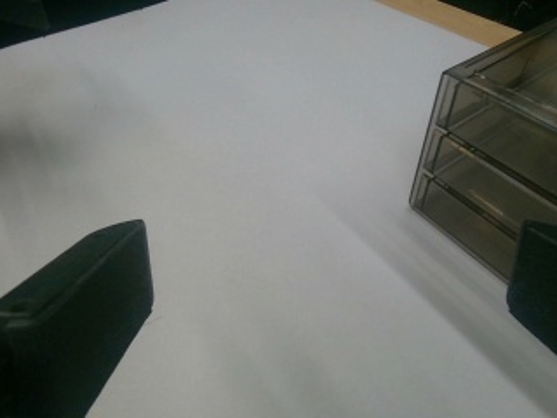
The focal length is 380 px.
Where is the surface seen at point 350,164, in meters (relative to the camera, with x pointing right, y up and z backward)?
(0.057, 0.035, -0.294)

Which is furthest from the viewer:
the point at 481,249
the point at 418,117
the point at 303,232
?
the point at 418,117

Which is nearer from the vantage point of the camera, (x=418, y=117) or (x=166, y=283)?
(x=166, y=283)

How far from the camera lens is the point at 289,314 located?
21.9 centimetres

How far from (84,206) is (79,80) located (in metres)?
0.199

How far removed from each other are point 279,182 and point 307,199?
28 mm

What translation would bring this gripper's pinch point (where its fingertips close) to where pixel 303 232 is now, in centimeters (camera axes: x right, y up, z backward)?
(0.5, -0.9, -14.4)

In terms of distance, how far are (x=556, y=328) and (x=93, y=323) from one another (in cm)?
9.1

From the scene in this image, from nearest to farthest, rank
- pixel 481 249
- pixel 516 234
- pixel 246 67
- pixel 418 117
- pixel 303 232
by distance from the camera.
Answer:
pixel 516 234, pixel 481 249, pixel 303 232, pixel 418 117, pixel 246 67

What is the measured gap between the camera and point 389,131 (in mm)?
316

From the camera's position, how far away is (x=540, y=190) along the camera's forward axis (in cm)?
17.4

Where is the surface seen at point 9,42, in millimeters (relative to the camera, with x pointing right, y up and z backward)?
(-347, 215, -494)

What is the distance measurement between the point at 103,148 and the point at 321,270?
224mm

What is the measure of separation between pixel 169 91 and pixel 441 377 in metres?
0.343

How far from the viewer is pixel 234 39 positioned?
1.475 ft

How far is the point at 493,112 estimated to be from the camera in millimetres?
176

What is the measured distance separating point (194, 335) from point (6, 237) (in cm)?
16.8

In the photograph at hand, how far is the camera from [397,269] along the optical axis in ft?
0.758

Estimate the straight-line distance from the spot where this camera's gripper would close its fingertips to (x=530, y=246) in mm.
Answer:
53

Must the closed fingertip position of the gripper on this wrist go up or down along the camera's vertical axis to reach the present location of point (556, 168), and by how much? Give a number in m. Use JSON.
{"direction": "up", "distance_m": 0.025}

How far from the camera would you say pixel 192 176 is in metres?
0.301

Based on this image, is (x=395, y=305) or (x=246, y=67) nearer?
(x=395, y=305)

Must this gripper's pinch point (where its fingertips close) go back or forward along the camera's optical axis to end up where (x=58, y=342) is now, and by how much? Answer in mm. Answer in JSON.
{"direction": "back", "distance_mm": 53}

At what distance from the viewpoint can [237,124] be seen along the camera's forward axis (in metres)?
0.340

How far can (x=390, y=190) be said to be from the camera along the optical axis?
27.3 centimetres

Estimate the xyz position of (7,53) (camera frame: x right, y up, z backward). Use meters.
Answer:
(-0.333, 0.192, -0.471)
